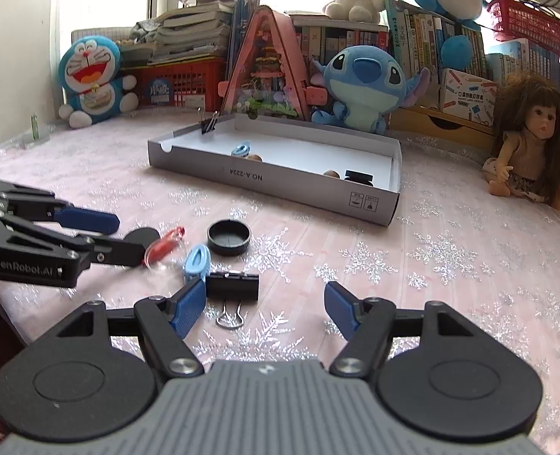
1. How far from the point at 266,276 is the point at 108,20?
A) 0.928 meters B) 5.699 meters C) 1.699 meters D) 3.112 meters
A
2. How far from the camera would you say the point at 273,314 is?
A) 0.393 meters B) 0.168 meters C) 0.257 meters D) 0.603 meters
B
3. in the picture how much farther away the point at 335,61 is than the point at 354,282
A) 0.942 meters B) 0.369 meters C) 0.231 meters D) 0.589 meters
C
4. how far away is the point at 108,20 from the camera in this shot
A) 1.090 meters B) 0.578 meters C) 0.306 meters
B
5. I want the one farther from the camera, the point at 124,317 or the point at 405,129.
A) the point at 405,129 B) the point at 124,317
A
